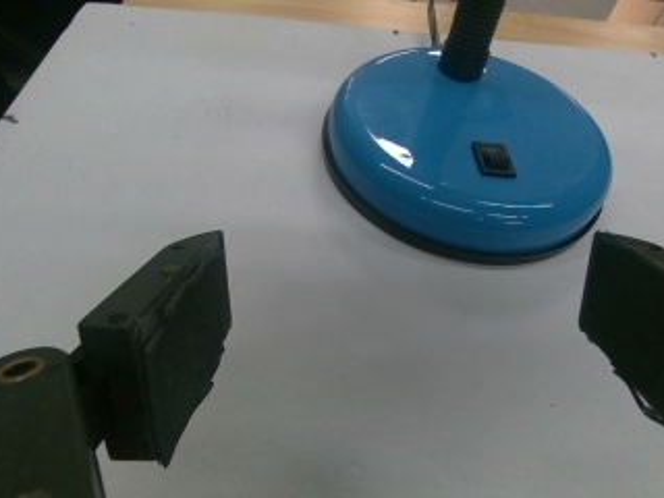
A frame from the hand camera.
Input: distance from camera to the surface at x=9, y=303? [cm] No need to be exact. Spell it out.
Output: sixteen centimetres
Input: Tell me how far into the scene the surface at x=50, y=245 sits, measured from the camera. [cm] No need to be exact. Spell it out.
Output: eighteen centimetres
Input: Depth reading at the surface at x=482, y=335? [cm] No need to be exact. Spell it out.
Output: seventeen centimetres
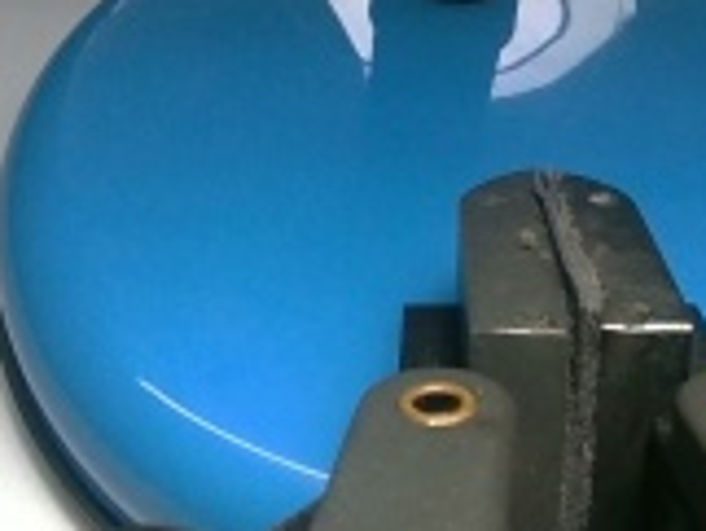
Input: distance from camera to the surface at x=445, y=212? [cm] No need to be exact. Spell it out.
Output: thirteen centimetres
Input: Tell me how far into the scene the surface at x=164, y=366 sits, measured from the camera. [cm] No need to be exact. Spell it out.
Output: eleven centimetres
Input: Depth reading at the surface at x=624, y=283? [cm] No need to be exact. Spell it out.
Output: eight centimetres
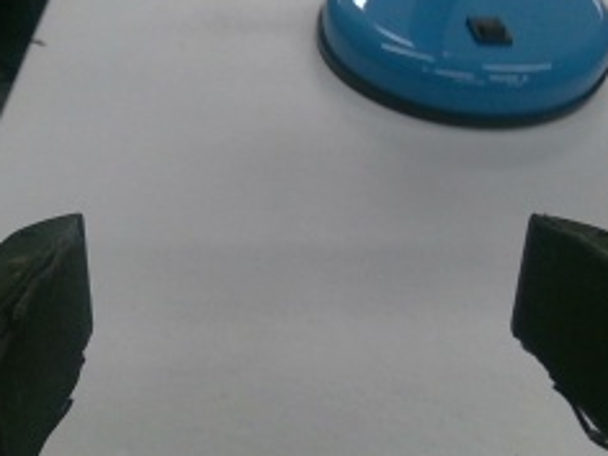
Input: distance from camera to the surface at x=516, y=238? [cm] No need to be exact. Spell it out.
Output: twenty-two centimetres
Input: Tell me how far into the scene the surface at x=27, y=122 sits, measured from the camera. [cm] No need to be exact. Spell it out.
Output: twenty-four centimetres
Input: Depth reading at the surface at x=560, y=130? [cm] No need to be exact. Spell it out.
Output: twenty-six centimetres
